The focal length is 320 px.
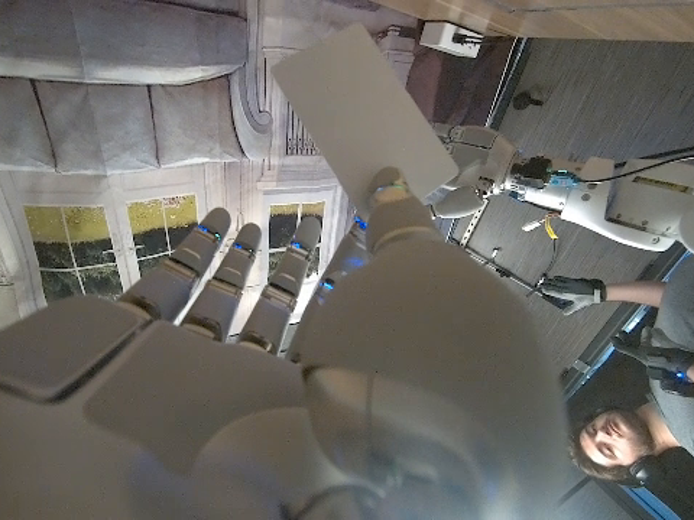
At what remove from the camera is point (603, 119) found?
1.80 metres

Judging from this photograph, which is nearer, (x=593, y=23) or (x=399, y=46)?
(x=593, y=23)

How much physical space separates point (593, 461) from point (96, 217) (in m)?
1.90

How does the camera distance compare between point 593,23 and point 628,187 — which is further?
point 593,23

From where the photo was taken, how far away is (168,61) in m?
0.56

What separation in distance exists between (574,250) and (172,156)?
6.578 ft

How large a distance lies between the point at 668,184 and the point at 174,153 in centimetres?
75.2

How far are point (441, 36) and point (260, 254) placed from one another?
26.60 inches

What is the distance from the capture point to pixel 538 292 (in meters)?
2.03

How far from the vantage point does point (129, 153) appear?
579 mm

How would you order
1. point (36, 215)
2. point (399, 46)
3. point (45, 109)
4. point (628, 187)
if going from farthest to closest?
1. point (399, 46)
2. point (36, 215)
3. point (45, 109)
4. point (628, 187)

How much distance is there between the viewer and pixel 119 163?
574mm

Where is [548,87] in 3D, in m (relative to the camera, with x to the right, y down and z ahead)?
(1.063, -0.861, 1.956)

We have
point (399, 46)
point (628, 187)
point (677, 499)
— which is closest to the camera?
point (628, 187)

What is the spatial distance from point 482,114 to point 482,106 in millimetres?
26

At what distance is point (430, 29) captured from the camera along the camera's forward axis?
0.85 m

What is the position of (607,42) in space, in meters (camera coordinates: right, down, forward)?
(1.211, -0.953, 1.769)

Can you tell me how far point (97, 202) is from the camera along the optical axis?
581 millimetres

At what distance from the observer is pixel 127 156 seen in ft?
1.90

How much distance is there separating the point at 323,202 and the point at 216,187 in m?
0.30

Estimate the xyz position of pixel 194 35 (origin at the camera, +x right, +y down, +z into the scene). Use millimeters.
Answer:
(-291, -395, 578)

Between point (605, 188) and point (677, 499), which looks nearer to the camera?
point (605, 188)

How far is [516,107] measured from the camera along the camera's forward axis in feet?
6.79
